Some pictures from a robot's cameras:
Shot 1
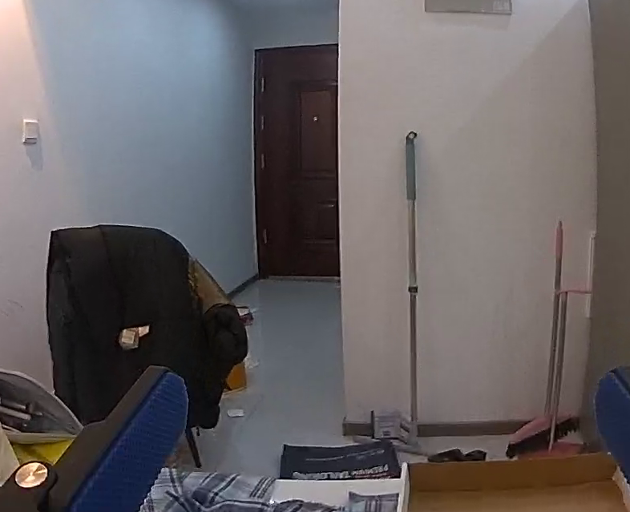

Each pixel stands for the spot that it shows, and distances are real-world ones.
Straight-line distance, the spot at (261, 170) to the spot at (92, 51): 2.49 meters.
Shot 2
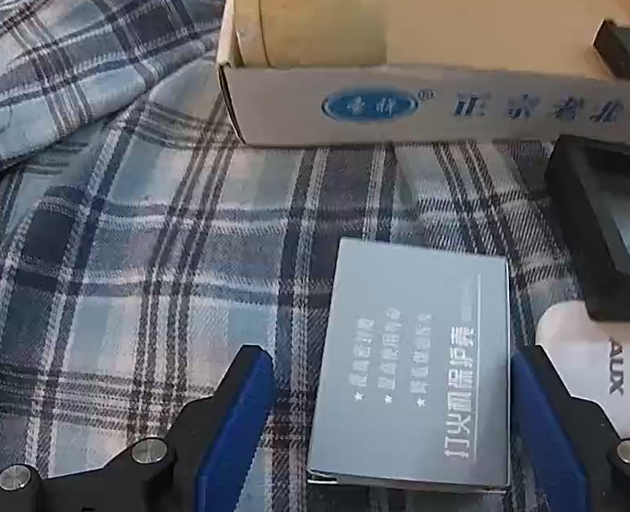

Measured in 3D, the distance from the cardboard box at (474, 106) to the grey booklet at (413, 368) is 0.09 meters.
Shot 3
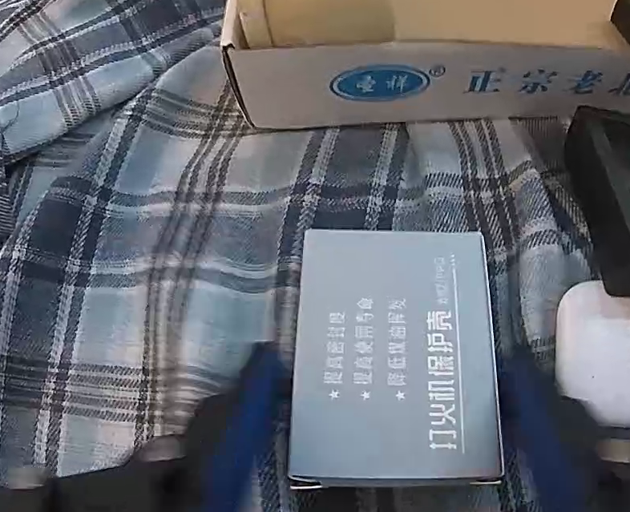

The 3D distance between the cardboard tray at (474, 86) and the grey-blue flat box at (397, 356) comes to 0.09 meters.
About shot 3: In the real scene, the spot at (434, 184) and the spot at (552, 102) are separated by 0.05 meters, point to point.
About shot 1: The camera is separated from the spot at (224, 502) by 0.45 meters.
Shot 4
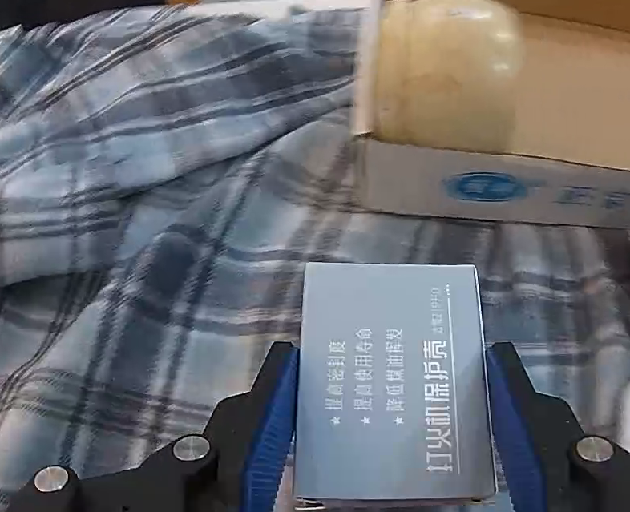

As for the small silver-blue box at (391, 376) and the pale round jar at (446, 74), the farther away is the pale round jar.
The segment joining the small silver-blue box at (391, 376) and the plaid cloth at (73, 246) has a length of 0.12 meters.
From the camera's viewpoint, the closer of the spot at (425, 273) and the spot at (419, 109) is the spot at (425, 273).
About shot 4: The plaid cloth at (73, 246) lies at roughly 0.16 meters from the camera.
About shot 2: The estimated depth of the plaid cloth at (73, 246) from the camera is 0.15 meters.
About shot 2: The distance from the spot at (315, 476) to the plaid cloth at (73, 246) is 0.11 meters.
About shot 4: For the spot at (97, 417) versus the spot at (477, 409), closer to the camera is the spot at (477, 409).
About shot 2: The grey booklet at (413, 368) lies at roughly 0.11 meters from the camera.
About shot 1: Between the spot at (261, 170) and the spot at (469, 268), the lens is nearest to the spot at (469, 268).
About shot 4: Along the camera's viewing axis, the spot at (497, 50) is 0.14 meters out.
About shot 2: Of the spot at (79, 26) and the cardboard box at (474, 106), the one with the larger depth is the spot at (79, 26).
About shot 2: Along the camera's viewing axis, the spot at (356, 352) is 0.11 meters out.
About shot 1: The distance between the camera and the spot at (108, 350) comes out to 1.43 meters.
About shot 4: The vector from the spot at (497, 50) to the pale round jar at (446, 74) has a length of 0.02 meters.
